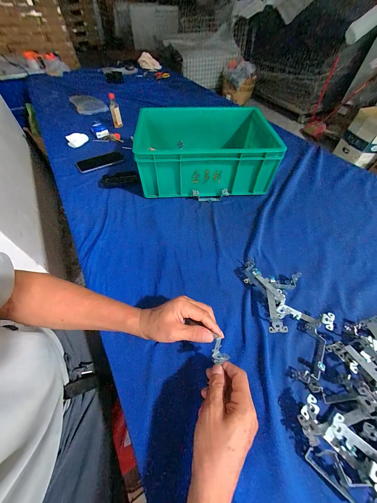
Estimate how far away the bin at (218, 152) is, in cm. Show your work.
Edge pixels: (132, 151), (286, 149)
Real span ≈ 50.7 cm
Apparent span = sqrt((286 - 132)^2 + (151 - 149)^2) = 154 px
Focal length ≈ 190 px
Depth = focal length * real span / apparent span = 190 * 50.7 / 154 = 62.6 cm
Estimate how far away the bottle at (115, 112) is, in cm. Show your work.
Edge pixels: (111, 92), (119, 128)
Real span ≈ 15.7 cm
Apparent span = sqrt((119 - 111)^2 + (128 - 92)^2) = 37 px
Depth = focal length * real span / apparent span = 190 * 15.7 / 37 = 80.6 cm
